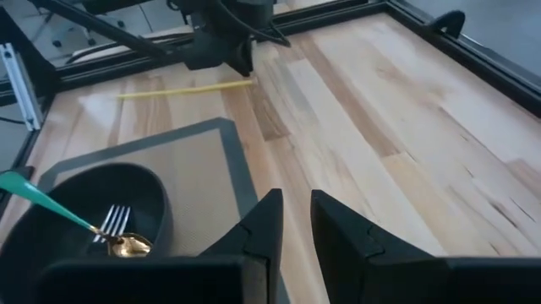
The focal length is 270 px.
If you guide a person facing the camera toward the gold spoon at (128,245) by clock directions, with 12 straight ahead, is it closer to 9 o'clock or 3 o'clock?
3 o'clock
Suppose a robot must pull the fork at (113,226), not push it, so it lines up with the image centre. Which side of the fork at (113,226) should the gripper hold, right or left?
right
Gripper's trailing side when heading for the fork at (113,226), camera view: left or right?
right
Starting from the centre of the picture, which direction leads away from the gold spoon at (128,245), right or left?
right
